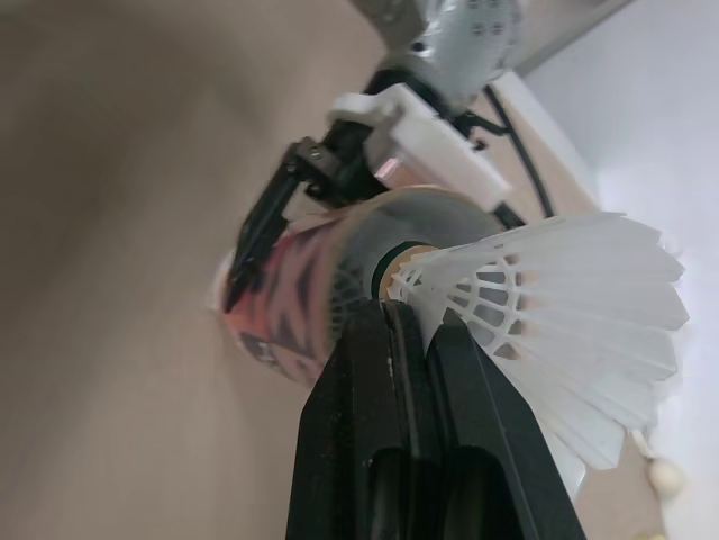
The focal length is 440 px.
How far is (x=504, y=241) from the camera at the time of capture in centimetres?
11.2

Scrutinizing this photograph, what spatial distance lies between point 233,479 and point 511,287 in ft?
0.544

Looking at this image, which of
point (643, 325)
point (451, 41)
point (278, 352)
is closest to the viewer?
point (643, 325)

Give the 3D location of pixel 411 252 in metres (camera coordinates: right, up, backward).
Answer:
(0.014, 0.005, -0.124)

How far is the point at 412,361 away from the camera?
0.233 feet

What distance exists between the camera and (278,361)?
167 millimetres

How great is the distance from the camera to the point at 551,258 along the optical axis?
110 millimetres

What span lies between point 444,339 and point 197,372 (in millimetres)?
172

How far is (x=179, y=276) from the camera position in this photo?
22.3 cm

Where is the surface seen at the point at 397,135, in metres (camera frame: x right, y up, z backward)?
(0.012, 0.046, -0.148)

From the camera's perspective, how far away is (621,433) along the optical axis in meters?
0.107

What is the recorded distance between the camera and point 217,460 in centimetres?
20.5

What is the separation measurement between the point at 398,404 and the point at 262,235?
0.129m

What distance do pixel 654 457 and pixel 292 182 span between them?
0.620 metres

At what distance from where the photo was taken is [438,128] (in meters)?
0.147

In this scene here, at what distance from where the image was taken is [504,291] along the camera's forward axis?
0.383 feet

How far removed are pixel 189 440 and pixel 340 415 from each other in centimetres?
16.5

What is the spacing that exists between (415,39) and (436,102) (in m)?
0.030

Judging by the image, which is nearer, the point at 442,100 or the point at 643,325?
the point at 643,325

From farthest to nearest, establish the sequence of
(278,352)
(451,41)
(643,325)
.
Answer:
(451,41)
(278,352)
(643,325)

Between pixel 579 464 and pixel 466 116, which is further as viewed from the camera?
pixel 466 116

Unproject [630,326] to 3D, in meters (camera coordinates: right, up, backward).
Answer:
(0.064, -0.013, -0.103)

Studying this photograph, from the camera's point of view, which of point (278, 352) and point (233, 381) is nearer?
point (278, 352)
